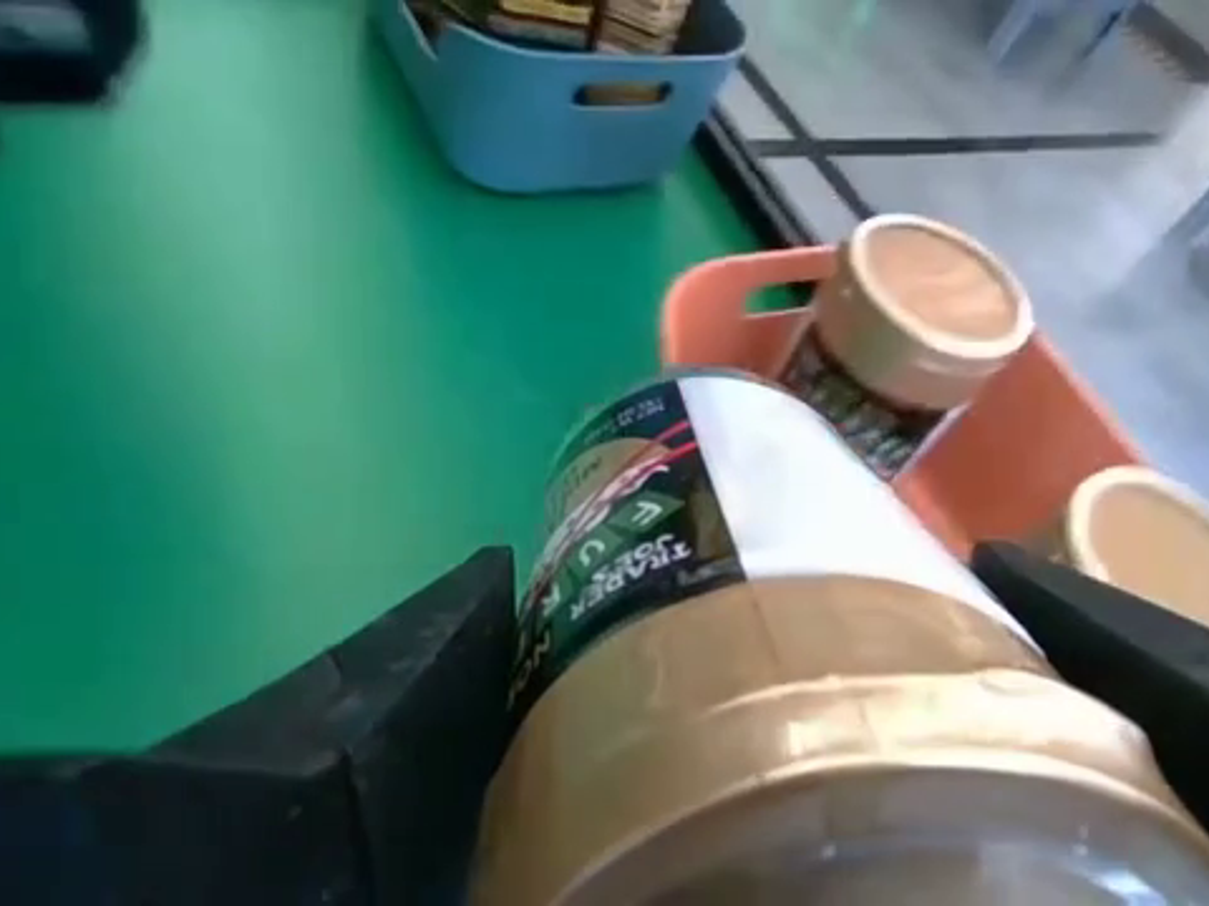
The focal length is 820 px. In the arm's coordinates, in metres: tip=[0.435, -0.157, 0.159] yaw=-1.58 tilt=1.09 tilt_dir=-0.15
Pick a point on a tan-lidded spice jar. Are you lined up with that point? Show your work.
Tan-lidded spice jar: at (807, 741)
Where the gripper would land if it went straight down: (742, 592)
Gap right in the image ≈ -0.012 m, after correcting for the viewing angle (in raw pixels, the point is right of the landing spot)
Gap up in the image ≈ -0.036 m
Image right, in the arm's axes = (cos(yaw), sin(yaw)) = (cos(-1.58), sin(-1.58)) = (-0.009, -1.000)
Image up, in the arm's axes = (-sin(yaw), cos(yaw)) = (1.000, -0.009)
Move = gap right · image right + gap up · image up = -0.012 · (-0.009, -1.000) + (-0.036) · (1.000, -0.009) = (-0.036, 0.012) m
New position = tip + move = (0.435, -0.157) + (-0.036, 0.012) = (0.399, -0.145) m
Distance to move = √((-0.036)² + 0.012²) = 0.038 m
Lined up (within 0.02 m)? 0.038 ≥ 0.02, so no
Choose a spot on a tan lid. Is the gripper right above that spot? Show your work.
Tan lid: at (1154, 542)
Where the gripper would land if it went straight down: (742, 592)
Gap right in the image ≈ 0.127 m
Gap up in the image ≈ 0.058 m
Image right, in the arm's axes = (cos(yaw), sin(yaw)) = (cos(-1.58), sin(-1.58)) = (-0.009, -1.000)
Image up, in the arm's axes = (-sin(yaw), cos(yaw)) = (1.000, -0.009)
Move = gap right · image right + gap up · image up = 0.127 · (-0.009, -1.000) + 0.058 · (1.000, -0.009) = (0.057, -0.128) m
New position = tip + move = (0.435, -0.157) + (0.057, -0.128) = (0.492, -0.285) m
Distance to move = √(0.057² + (-0.128)²) = 0.140 m
Lined up (within 0.02 m)? 0.140 ≥ 0.02, so no
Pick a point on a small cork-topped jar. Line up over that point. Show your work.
Small cork-topped jar: at (920, 325)
Where the gripper would land if it went straight down: (742, 592)
Gap right in the image ≈ 0.074 m
Gap up in the image ≈ 0.121 m
Image right, in the arm's axes = (cos(yaw), sin(yaw)) = (cos(-1.58), sin(-1.58)) = (-0.009, -1.000)
Image up, in the arm's axes = (-sin(yaw), cos(yaw)) = (1.000, -0.009)
Move = gap right · image right + gap up · image up = 0.074 · (-0.009, -1.000) + 0.121 · (1.000, -0.009) = (0.120, -0.075) m
New position = tip + move = (0.435, -0.157) + (0.120, -0.075) = (0.555, -0.232) m
Distance to move = √(0.120² + (-0.075)²) = 0.142 m
Lined up before the move (within 0.02 m)? 0.142 ≥ 0.02, so no
